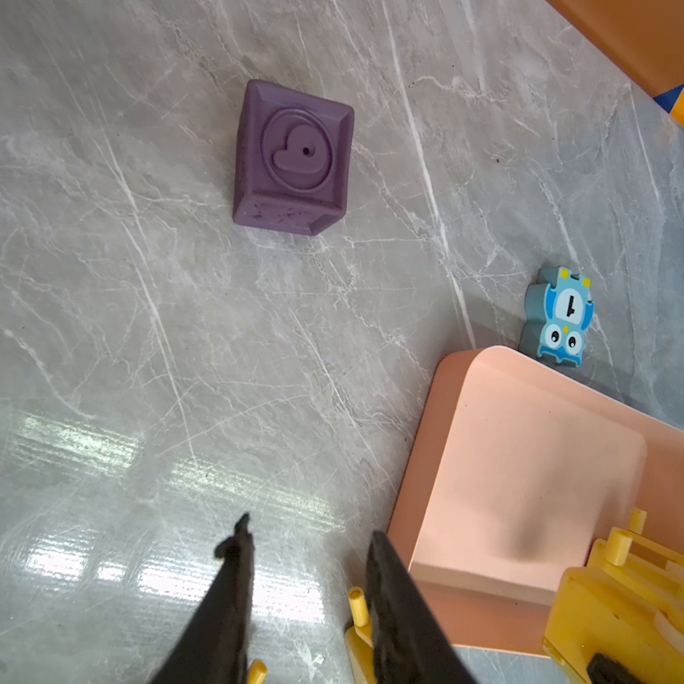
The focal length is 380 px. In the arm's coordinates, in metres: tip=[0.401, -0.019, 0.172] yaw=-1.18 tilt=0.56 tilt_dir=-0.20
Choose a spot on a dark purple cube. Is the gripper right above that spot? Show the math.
Dark purple cube: pixel (292, 159)
Spot straight below the gripper: (234, 419)
Offset right in the picture ≈ 0.023 m
Offset up in the picture ≈ 0.133 m
Picture right, in the arm's axes = (cos(yaw), sin(yaw)) = (cos(-1.18), sin(-1.18)) = (0.381, -0.925)
Picture up, in the arm's axes = (-sin(yaw), cos(yaw)) = (0.925, 0.381)
Move = offset right × picture right + offset up × picture up = 0.023 × (0.381, -0.925) + 0.133 × (0.925, 0.381) = (0.132, 0.029) m
Target = tip + move = (0.401, -0.019) + (0.132, 0.029) = (0.533, 0.010) m
Length of the move = √(0.132² + 0.029²) = 0.135 m
Lined up (within 0.02 m)? 0.135 ≥ 0.02, so no
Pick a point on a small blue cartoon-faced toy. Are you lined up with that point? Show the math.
Small blue cartoon-faced toy: pixel (561, 319)
Spot straight below the gripper: (234, 419)
Offset right in the picture ≈ 0.251 m
Offset up in the picture ≈ 0.059 m
Picture right, in the arm's axes = (cos(yaw), sin(yaw)) = (cos(-1.18), sin(-1.18)) = (0.381, -0.925)
Picture up, in the arm's axes = (-sin(yaw), cos(yaw)) = (0.925, 0.381)
Move = offset right × picture right + offset up × picture up = 0.251 × (0.381, -0.925) + 0.059 × (0.925, 0.381) = (0.150, -0.210) m
Target = tip + move = (0.401, -0.019) + (0.150, -0.210) = (0.551, -0.229) m
Length of the move = √(0.150² + (-0.210)²) = 0.258 m
Lined up (within 0.02 m)? 0.258 ≥ 0.02, so no
